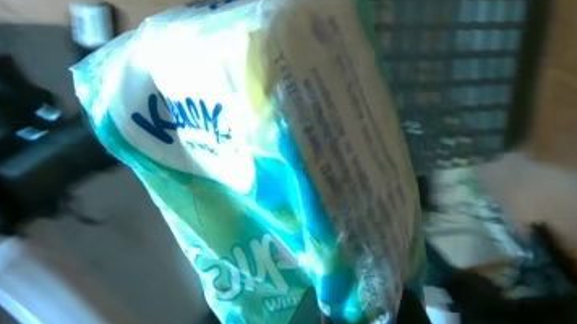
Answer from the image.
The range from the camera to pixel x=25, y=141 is 48.6 centimetres.
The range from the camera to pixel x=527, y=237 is 66.9 centimetres.
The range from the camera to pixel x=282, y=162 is 6.8 centimetres.
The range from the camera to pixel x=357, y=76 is 7.8 centimetres.
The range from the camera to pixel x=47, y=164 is 47.8 centimetres.
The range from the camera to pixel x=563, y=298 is 52.8 centimetres.
